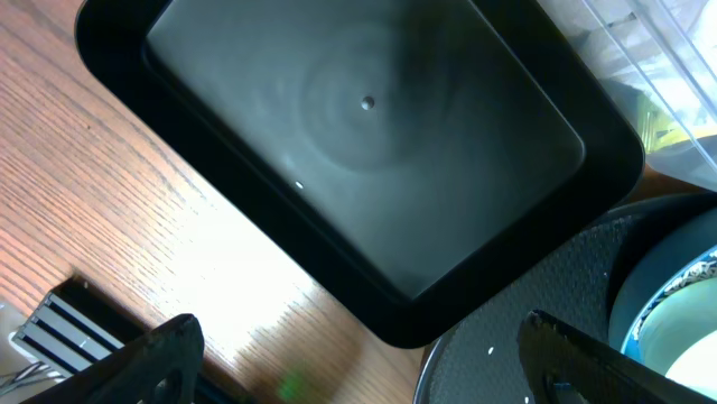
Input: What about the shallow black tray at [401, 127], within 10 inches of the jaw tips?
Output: yes
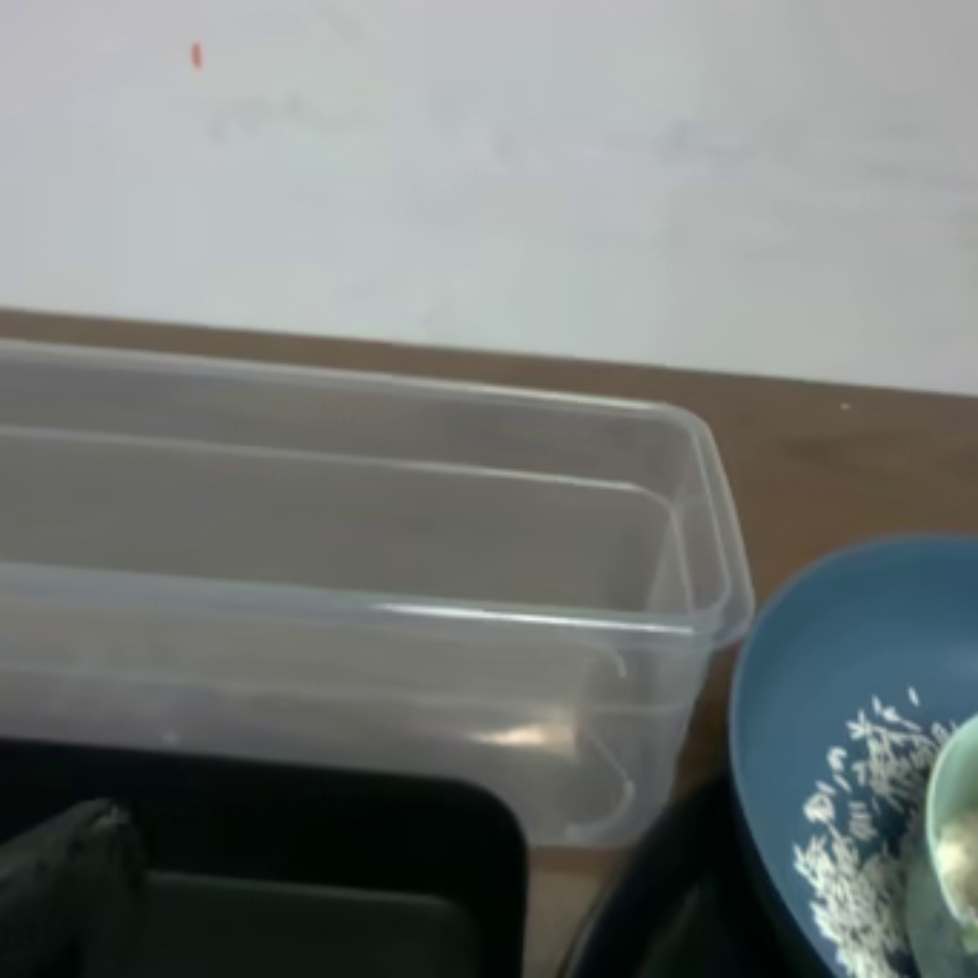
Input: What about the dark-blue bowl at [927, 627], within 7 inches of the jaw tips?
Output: no
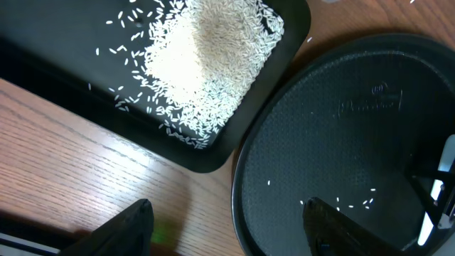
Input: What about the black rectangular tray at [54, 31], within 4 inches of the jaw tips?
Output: no
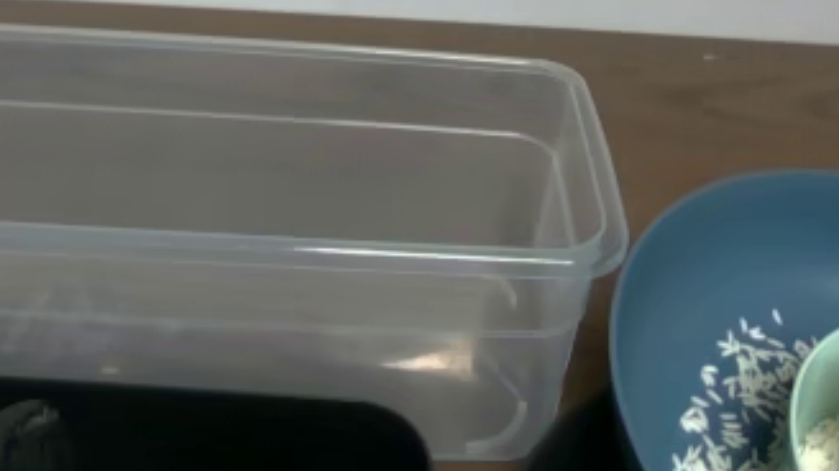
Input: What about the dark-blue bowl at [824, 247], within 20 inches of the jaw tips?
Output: yes
